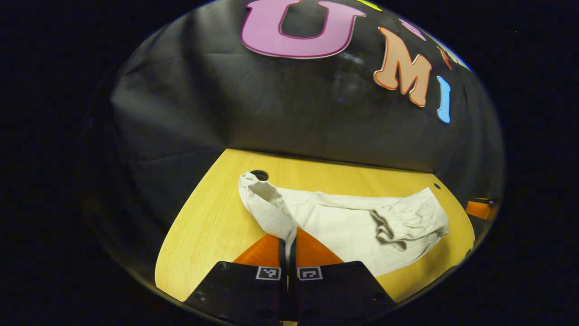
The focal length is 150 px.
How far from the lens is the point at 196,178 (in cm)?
45.2

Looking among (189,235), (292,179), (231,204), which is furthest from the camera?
(292,179)

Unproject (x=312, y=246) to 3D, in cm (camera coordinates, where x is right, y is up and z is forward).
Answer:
(2.0, -7.6, 10.2)

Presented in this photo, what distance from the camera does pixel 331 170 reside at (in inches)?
18.08

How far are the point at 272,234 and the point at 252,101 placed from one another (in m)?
0.366

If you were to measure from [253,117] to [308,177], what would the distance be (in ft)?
0.819

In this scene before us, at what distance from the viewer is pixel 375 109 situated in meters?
0.354

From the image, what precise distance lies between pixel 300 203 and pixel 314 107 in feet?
0.933

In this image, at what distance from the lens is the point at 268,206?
0.159 metres

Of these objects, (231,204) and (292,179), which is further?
(292,179)

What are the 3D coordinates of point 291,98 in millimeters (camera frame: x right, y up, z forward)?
(7, 205, 348)

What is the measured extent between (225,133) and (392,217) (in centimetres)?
52.0

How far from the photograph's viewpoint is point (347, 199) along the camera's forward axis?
312mm

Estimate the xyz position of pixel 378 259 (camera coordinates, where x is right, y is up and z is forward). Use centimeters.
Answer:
(16.4, -19.5, 17.4)

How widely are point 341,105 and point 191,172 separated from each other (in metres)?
0.550

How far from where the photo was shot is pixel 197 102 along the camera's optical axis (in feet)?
1.064

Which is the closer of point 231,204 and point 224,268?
point 224,268

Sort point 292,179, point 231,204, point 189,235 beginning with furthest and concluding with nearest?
point 292,179
point 231,204
point 189,235

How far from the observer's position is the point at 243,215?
0.264m

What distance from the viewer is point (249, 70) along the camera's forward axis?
0.945ft

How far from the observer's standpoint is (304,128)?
0.411m

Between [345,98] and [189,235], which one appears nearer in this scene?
[189,235]

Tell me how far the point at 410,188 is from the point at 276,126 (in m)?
0.571
